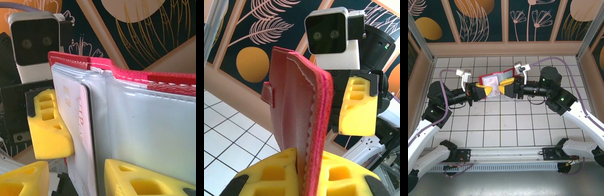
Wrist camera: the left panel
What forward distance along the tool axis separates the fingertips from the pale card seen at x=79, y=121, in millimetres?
18
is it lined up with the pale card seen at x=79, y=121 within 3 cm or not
yes
